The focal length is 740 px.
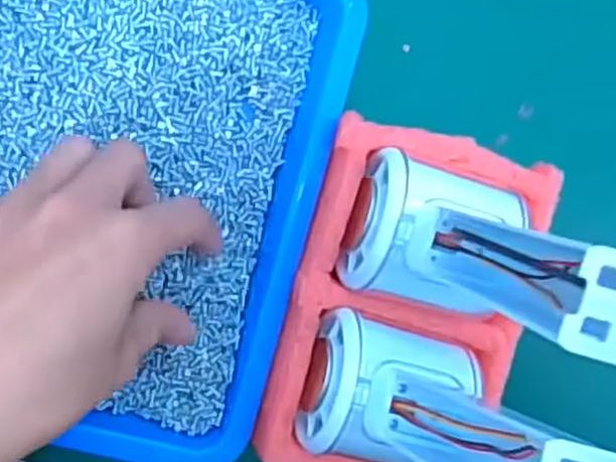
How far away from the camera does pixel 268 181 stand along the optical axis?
0.316 meters

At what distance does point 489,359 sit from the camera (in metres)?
0.313

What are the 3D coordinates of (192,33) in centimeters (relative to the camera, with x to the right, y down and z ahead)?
(-4.8, -8.3, 30.2)

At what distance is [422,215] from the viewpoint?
272mm

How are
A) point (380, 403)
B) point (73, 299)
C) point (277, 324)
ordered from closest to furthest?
1. point (73, 299)
2. point (380, 403)
3. point (277, 324)

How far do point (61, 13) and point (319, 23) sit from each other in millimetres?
109

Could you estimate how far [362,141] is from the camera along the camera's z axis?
11.45 inches

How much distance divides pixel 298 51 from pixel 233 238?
0.084 metres

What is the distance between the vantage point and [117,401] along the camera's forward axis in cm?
30.5

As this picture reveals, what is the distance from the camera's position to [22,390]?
8.05 inches

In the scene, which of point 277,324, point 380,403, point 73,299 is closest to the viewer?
point 73,299

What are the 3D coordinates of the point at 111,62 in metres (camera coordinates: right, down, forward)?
(-0.082, -0.070, 0.296)

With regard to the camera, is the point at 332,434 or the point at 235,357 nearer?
the point at 332,434

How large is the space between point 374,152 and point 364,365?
0.266ft

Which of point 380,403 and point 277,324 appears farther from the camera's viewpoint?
point 277,324

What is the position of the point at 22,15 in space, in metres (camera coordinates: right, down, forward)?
(-0.116, -0.087, 0.283)

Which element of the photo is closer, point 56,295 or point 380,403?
point 56,295

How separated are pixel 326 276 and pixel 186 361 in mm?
71

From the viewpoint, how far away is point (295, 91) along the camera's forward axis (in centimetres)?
31.4

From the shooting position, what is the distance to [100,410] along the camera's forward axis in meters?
0.302

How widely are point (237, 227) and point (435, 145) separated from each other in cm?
8.8

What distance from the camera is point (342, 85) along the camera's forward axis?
30.2 cm
